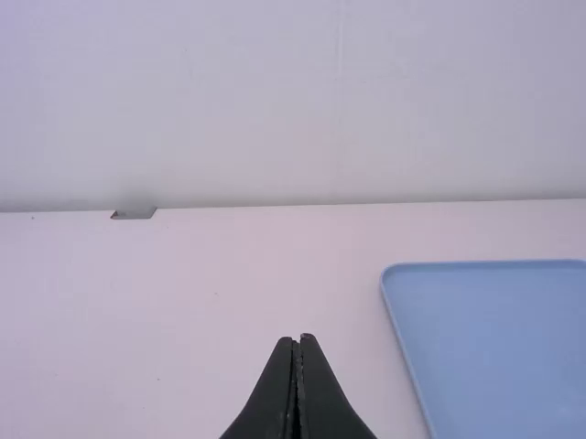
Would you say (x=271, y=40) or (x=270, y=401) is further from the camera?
(x=271, y=40)

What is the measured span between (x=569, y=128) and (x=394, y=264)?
1.276 feet

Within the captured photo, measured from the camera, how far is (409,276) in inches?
16.49

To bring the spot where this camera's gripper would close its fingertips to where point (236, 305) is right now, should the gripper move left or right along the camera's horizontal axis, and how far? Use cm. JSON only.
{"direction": "left", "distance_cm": 6.3}

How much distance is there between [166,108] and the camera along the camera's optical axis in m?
0.521

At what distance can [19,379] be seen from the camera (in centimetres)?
31.1

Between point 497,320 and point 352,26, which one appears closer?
point 497,320

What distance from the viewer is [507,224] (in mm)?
522

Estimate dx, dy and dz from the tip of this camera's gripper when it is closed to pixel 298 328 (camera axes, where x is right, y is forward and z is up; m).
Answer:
(0.003, 0.261, -0.069)

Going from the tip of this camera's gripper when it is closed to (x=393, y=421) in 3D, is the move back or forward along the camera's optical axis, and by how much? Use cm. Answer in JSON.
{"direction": "forward", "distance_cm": 18.0}

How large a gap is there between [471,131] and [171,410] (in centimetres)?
54.2

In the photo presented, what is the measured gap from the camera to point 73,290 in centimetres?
40.9

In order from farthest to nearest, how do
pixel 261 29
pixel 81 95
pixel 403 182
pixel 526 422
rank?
1. pixel 403 182
2. pixel 81 95
3. pixel 261 29
4. pixel 526 422

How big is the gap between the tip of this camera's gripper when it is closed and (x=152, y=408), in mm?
251

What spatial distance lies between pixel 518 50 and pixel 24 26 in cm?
66.3

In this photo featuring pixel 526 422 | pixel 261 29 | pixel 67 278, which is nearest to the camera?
pixel 526 422

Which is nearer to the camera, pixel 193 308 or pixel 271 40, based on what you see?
pixel 193 308

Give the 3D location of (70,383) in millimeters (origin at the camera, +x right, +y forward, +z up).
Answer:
(-193, 307, -138)

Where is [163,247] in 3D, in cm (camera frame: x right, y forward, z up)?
(-17.6, 48.2, -3.2)

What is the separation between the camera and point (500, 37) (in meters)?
0.483

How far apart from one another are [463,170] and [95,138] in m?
0.581

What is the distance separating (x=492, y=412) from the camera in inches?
10.93

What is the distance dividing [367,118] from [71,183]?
481 mm

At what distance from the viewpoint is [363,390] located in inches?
11.73

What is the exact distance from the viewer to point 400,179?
58.9 centimetres

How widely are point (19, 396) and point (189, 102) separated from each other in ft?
1.299

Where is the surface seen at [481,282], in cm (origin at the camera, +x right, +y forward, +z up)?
(21.5, 41.0, -6.7)
